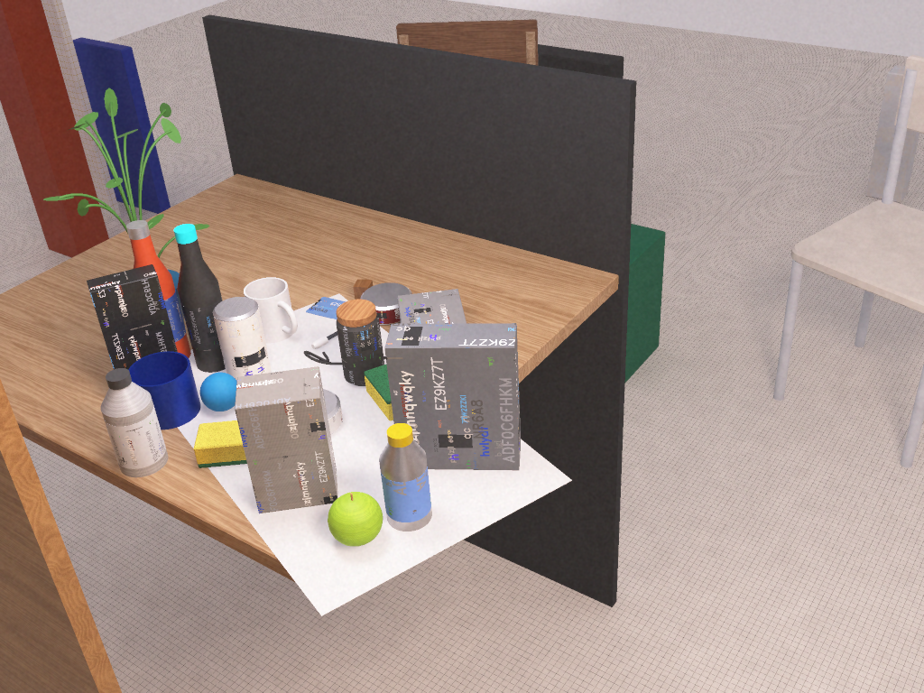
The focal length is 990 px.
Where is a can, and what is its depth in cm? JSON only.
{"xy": [241, 337], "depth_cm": 143.7}
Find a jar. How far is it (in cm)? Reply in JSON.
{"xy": [358, 339], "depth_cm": 141.8}
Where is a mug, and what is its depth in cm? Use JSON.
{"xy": [171, 395], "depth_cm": 138.6}
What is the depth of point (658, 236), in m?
2.730
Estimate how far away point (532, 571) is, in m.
2.250
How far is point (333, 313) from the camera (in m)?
1.648
